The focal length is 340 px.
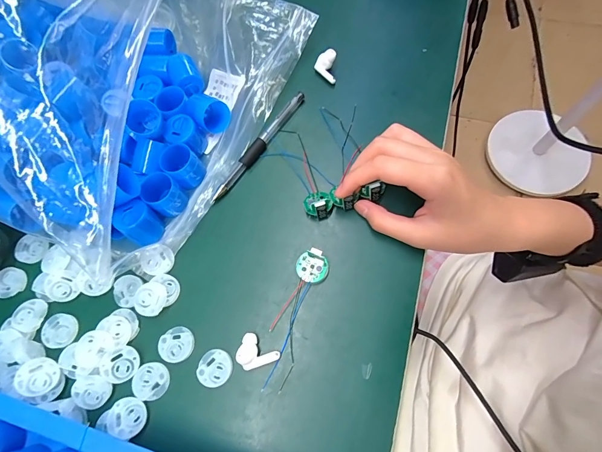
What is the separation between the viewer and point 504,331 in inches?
14.45

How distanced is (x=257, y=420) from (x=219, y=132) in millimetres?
243

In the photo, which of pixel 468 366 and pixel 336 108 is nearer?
pixel 336 108

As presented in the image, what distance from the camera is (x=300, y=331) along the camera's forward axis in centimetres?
25.9

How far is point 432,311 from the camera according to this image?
460 mm

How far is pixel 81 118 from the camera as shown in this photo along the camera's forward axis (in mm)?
247

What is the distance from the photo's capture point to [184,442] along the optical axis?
0.800 ft

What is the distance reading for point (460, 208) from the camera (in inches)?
9.28

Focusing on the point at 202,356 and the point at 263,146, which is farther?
the point at 263,146

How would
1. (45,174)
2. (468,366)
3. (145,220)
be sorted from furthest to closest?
(468,366) → (145,220) → (45,174)

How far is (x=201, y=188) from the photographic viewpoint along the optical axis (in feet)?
1.006

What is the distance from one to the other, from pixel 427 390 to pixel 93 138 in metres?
0.428

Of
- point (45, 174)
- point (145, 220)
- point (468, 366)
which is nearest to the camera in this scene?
point (45, 174)

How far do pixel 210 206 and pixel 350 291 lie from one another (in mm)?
141

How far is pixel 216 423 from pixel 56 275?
0.176 metres

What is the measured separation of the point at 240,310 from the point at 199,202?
0.103 m

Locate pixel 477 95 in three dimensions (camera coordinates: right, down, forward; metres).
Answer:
(0.808, -0.595, 1.536)

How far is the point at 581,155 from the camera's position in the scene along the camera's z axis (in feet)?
3.410

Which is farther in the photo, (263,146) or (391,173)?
(263,146)

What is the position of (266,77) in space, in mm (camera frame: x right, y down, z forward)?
(-33, -143, 322)

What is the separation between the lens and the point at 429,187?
23.3cm

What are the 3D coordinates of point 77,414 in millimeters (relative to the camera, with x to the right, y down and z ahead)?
(-163, 138, 245)

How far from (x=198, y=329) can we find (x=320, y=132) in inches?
8.01
